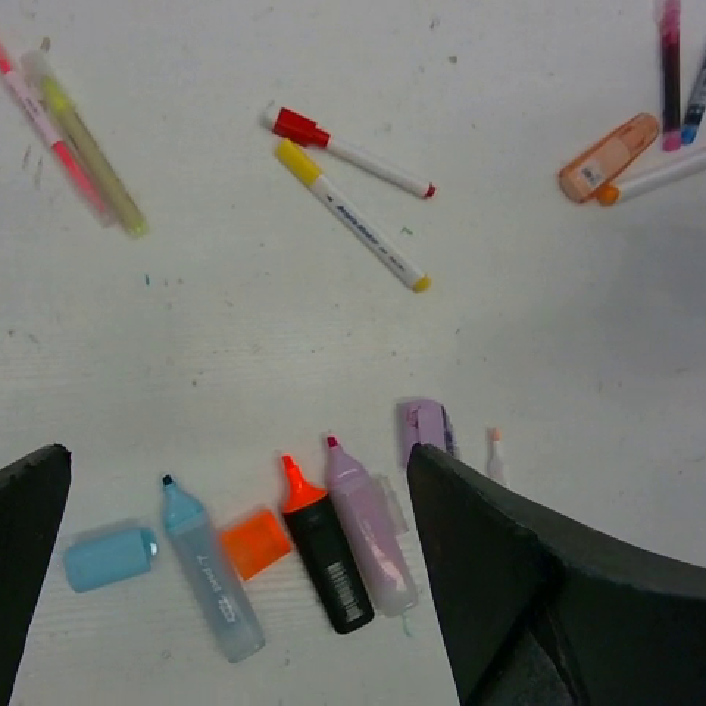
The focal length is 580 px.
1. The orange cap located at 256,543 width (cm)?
Roughly 3.2 cm.
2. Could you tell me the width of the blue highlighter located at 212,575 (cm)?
Approximately 2.2 cm.
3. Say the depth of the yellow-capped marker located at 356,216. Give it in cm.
33.9 cm or so.
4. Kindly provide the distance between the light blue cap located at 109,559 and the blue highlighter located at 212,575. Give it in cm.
Estimated: 5.3 cm.
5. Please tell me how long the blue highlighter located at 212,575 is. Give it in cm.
I make the blue highlighter located at 212,575 about 10.3 cm.
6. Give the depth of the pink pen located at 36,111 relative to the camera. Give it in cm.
It's 31.8 cm away.
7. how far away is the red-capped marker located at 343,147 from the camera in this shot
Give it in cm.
About 34.4 cm.
